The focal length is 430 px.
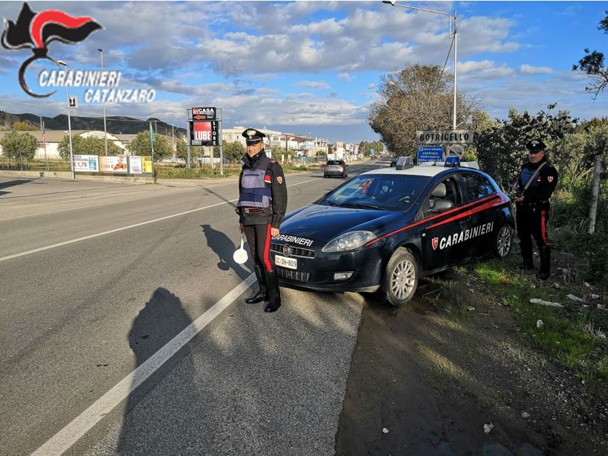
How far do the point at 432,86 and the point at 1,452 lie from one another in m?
40.5

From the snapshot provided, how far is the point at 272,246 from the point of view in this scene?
4711mm

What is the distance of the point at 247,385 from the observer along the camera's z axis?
3.03 m

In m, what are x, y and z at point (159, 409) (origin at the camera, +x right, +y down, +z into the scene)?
(-0.93, 1.17, 2.73)

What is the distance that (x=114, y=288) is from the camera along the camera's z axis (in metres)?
5.19

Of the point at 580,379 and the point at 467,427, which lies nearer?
the point at 467,427

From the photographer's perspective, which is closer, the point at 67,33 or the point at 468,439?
the point at 468,439

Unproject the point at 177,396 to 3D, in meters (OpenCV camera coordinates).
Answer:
(-0.86, 1.14, 2.88)

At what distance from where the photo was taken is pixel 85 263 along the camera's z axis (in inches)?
252

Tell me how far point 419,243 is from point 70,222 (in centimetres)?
915

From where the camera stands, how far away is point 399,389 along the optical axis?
3017 millimetres

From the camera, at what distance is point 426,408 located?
2784mm

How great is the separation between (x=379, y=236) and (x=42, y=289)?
407cm

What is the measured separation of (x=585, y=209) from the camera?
29.4 feet

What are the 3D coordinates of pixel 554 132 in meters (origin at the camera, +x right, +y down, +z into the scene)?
(6.50, -2.48, 11.03)

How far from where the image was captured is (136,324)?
4.10 metres

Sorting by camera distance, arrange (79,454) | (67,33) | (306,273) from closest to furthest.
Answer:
(79,454) < (306,273) < (67,33)

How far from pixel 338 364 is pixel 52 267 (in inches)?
190

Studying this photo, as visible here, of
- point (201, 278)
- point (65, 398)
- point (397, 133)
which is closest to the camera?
point (65, 398)

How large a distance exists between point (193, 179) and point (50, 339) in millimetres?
29942

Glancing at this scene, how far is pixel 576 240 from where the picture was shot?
6.20 metres

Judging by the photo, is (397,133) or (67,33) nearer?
(67,33)

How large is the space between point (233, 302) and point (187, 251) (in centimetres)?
284
